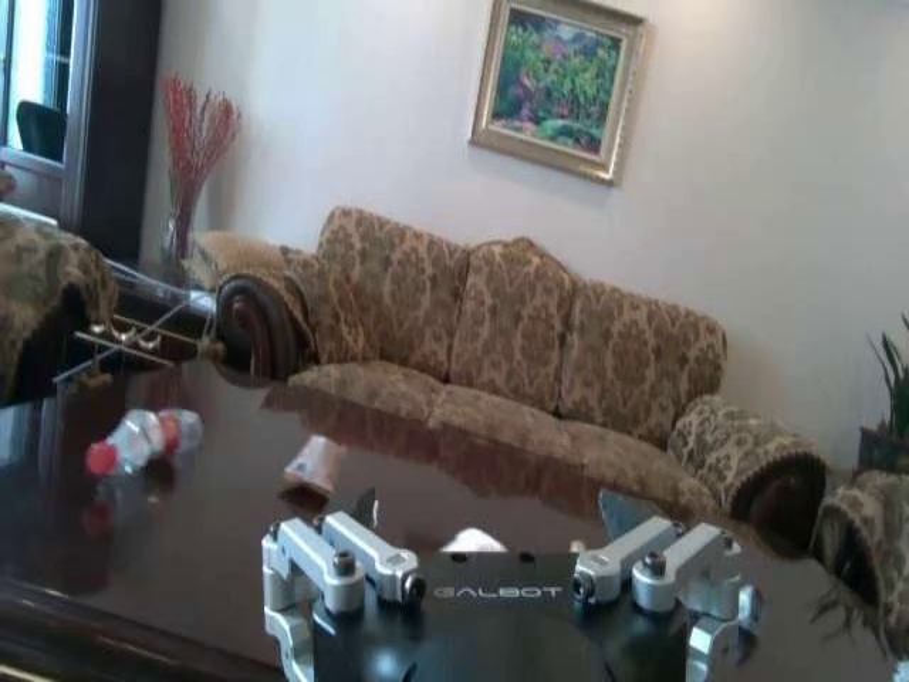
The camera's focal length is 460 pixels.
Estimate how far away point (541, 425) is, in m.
1.831
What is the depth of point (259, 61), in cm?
252.5
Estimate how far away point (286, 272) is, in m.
1.868
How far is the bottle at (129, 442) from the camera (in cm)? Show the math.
Physical size ≈ 17.3 cm
Edges: (87, 460), (197, 415)
Size in the image = √((197 - 87)² + (460 - 415)²) = 119 px
Depth = focal length · physical size / size in the image = 460 · 17.3 / 119 = 66.9 cm
